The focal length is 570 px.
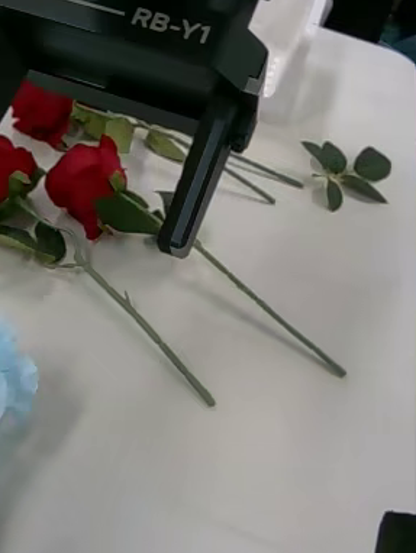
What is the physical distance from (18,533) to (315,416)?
0.770 ft

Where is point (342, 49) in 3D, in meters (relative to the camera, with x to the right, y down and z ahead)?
(0.224, -0.379, 0.950)

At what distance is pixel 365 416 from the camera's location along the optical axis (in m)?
0.472

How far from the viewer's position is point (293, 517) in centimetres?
40.2

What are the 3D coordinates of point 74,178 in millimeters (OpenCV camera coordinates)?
(-120, -88, 499)

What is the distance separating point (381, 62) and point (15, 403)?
84.5cm

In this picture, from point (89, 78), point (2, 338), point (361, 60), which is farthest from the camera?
point (361, 60)

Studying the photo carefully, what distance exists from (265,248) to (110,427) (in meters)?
0.251

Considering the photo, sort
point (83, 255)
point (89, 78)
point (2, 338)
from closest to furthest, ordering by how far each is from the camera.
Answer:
point (89, 78) → point (2, 338) → point (83, 255)

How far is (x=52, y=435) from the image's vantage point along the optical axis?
39.6 centimetres

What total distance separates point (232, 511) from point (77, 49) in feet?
1.020

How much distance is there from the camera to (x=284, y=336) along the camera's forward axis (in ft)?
1.663

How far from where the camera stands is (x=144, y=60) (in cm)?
22.1

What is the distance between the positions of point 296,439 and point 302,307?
0.134m

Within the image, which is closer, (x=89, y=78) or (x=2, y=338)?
(x=89, y=78)

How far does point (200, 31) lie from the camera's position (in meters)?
0.216

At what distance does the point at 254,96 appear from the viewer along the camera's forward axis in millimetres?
231

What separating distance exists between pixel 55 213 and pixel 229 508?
30.8 cm

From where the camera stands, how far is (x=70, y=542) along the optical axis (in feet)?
1.161

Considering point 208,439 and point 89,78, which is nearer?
point 89,78

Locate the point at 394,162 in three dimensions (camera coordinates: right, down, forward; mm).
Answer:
(238, -146, 743)

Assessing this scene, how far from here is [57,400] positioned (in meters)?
0.414

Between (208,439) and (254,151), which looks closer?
(208,439)
